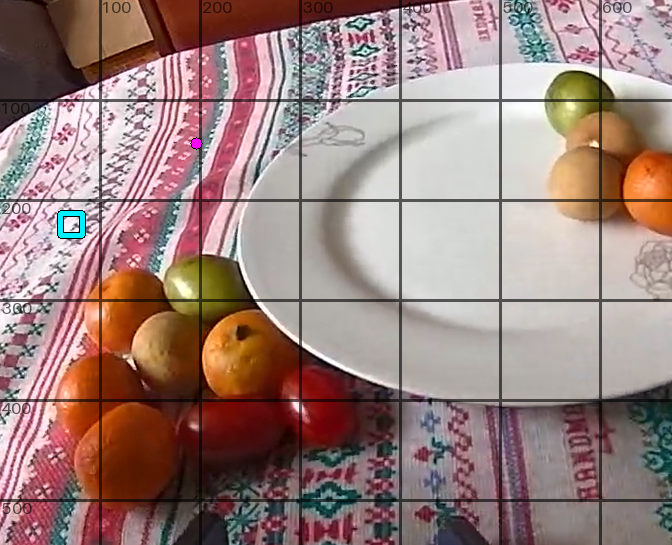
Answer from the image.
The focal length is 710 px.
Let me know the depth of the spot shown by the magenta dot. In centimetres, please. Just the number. 38
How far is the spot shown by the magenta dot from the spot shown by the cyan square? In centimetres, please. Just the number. 8
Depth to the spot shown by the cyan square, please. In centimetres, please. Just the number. 35
